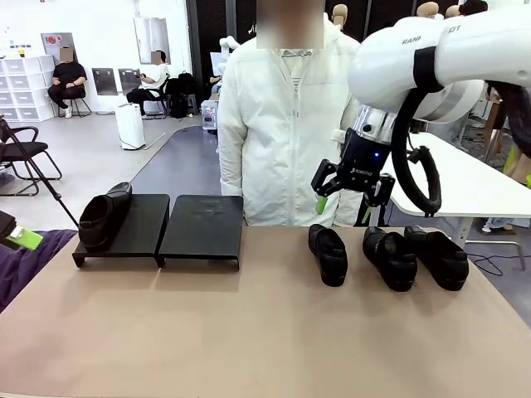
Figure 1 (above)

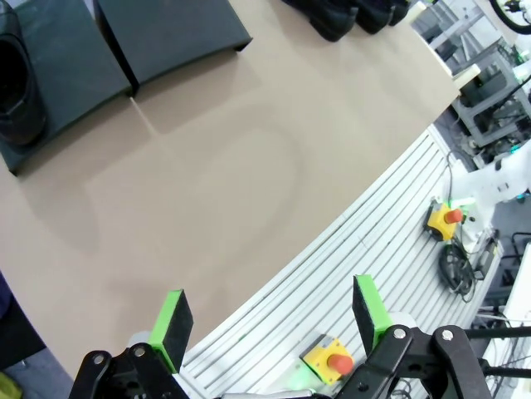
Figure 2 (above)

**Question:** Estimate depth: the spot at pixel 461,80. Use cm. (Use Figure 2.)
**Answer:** It's about 107.1 cm away.

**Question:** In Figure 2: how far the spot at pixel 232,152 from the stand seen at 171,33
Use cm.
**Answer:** Looks like 21.8 cm.

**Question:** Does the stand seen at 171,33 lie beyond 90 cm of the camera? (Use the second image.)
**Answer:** Nope.

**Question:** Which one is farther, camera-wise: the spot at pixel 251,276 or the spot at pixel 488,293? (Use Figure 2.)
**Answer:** The spot at pixel 488,293 sits farther back.

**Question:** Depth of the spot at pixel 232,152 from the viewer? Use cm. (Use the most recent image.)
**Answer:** About 47.3 cm.

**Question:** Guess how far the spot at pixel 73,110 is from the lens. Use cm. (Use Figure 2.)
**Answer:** Its depth is about 33.3 cm.

